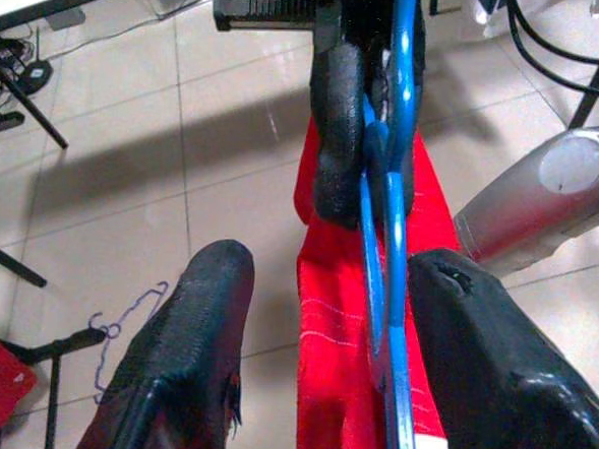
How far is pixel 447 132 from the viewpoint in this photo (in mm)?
1141

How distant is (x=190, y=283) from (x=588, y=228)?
0.407 meters

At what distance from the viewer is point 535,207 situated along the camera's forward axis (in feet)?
1.237

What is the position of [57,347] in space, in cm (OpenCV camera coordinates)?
(-60.4, 30.9, 101.5)

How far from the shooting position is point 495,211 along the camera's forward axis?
0.410 metres

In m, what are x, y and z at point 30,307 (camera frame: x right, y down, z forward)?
(-0.736, 0.226, 1.110)

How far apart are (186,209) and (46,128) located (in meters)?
0.556

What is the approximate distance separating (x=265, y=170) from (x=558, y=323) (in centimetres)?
79.7

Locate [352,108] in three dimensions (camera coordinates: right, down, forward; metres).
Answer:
(0.016, -0.035, 0.127)

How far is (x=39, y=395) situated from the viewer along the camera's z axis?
0.981 metres

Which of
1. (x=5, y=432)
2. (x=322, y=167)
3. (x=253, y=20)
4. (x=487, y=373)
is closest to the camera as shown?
(x=487, y=373)

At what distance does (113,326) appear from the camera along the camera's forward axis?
1.038 metres

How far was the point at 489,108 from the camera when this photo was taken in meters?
1.154

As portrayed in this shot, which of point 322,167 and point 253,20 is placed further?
point 253,20

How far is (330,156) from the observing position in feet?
0.416

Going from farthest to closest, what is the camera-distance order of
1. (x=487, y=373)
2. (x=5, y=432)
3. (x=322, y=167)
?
(x=5, y=432) → (x=322, y=167) → (x=487, y=373)

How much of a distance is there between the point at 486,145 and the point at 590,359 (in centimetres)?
55.6

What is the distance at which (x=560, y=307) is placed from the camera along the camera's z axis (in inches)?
34.91

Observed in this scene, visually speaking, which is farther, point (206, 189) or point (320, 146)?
point (206, 189)

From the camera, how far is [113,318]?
1.049 metres

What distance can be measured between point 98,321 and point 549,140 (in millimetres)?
1058

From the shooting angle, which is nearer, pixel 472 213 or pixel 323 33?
pixel 323 33
